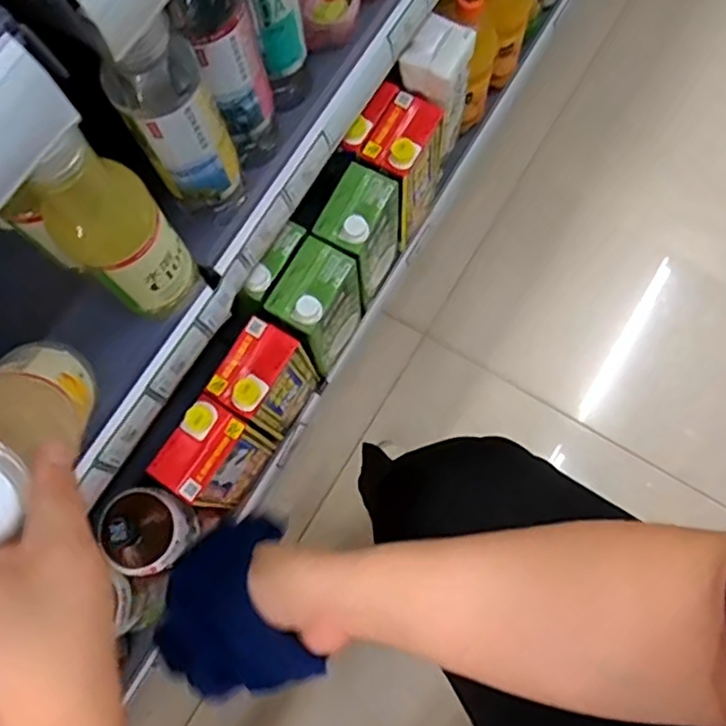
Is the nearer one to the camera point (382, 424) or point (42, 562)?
point (42, 562)

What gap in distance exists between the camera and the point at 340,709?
93.5cm

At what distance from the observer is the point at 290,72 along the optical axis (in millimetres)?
517

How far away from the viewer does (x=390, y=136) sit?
705mm

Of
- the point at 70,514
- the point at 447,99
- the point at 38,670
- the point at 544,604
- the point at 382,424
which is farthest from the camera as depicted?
the point at 382,424

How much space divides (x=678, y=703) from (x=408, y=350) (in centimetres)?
67.6

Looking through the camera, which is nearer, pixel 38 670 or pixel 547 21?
pixel 38 670

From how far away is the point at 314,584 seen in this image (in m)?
0.398

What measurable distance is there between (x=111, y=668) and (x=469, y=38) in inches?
26.38

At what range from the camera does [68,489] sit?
28.5 cm

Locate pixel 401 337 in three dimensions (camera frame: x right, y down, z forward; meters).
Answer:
(0.058, -0.038, 0.974)

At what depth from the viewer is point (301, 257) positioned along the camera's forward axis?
67.6 cm

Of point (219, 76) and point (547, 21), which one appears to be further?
point (547, 21)

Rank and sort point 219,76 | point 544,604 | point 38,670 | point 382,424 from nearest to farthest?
point 38,670 < point 544,604 < point 219,76 < point 382,424

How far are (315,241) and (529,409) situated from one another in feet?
1.447

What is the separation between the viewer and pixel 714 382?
1.013 meters

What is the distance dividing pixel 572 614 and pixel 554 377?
0.745m

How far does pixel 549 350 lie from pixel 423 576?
73.0cm

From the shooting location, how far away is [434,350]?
955mm

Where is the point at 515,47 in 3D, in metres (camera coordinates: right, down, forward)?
(0.201, -0.414, 0.859)

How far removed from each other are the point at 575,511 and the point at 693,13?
123.9 cm

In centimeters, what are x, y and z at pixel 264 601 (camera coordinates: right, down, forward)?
(-6.1, 14.7, 40.4)

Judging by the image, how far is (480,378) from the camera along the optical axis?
0.955m
